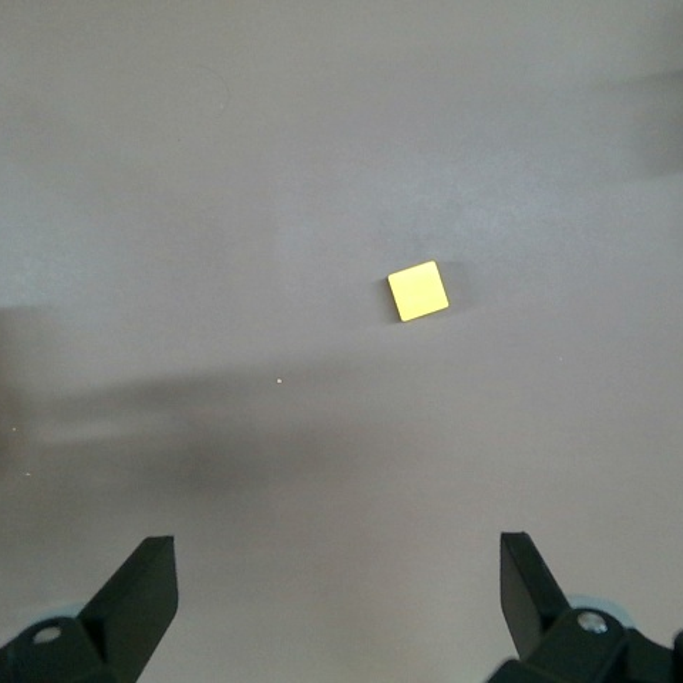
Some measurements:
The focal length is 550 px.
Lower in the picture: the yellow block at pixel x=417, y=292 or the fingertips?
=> The fingertips.
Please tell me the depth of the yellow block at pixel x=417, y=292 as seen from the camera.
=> 55.2 cm.
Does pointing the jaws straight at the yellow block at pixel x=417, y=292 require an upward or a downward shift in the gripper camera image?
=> Up.
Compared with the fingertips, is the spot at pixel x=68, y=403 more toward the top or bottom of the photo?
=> Top.
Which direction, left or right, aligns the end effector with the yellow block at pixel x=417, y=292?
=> Right.
